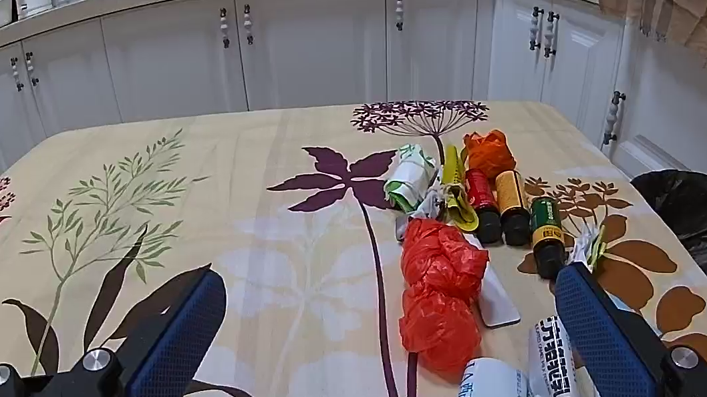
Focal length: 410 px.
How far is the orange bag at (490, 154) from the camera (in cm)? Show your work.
Real size ≈ 4.0 cm
Edge pixels: (487, 135), (494, 179)
Size in pixels = √((494 − 487)² + (179 − 135)²) = 45 px
Distance = focal length × real size ÷ size in pixels = 410 × 4.0 ÷ 45 = 36.4 cm
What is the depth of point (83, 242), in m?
0.28
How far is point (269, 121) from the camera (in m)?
0.49
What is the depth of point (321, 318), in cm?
23.7
